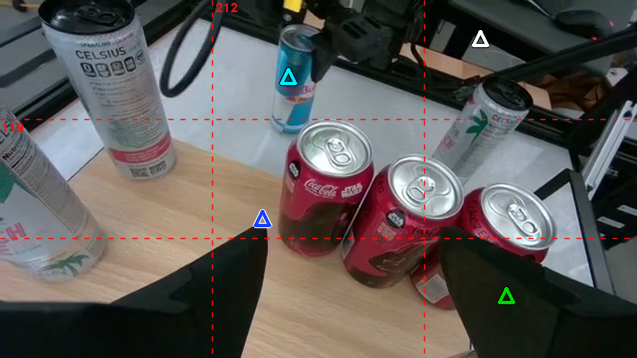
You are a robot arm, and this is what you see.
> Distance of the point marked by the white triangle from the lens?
~29.7 inches.
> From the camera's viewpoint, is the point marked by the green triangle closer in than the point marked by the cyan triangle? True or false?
True.
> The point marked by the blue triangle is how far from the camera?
~12.5 inches.
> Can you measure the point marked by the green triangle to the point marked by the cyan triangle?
~13.9 inches.
